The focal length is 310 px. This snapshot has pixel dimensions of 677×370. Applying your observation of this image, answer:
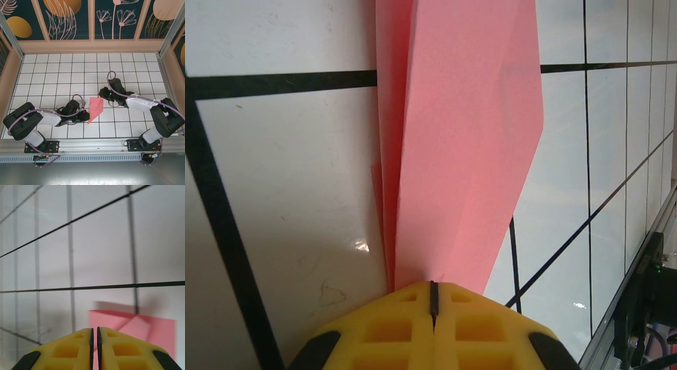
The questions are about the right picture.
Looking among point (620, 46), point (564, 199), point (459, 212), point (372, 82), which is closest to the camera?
point (372, 82)

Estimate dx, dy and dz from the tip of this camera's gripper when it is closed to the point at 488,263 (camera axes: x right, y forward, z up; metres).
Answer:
(0.022, 0.028, 0.004)

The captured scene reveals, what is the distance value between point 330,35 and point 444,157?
43 millimetres

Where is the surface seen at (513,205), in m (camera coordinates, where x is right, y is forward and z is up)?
(0.036, 0.130, -0.008)

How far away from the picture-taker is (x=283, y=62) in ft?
0.205

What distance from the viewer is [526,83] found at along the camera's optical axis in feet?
0.421

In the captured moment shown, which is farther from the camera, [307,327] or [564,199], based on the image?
[564,199]

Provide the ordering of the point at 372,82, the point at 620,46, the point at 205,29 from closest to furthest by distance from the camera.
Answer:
the point at 205,29 → the point at 372,82 → the point at 620,46

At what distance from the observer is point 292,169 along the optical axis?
0.215 ft

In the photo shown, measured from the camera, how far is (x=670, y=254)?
48.1 cm

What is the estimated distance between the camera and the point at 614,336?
0.941ft

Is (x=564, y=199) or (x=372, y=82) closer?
(x=372, y=82)

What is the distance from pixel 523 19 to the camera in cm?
12.3

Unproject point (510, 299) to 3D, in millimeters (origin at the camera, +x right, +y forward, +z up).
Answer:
(37, 138, -51)

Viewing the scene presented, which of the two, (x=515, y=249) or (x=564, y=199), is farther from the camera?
(x=564, y=199)

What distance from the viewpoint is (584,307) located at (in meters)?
0.217

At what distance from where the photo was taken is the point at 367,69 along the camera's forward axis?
7.7 cm

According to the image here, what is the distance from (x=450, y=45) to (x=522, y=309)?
12.4cm

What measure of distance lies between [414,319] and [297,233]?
0.033 meters

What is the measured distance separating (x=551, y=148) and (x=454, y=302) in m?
0.108

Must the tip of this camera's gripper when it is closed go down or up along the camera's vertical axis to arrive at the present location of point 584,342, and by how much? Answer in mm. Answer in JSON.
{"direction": "down", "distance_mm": 81}

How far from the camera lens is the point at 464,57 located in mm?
90

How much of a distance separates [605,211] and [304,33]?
24.2cm

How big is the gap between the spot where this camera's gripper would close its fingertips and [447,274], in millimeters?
11

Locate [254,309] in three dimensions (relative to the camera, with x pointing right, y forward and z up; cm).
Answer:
(-3.6, 6.2, -2.5)

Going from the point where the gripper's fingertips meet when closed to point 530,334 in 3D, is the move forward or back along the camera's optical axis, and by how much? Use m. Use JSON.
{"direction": "back", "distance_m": 0.031}
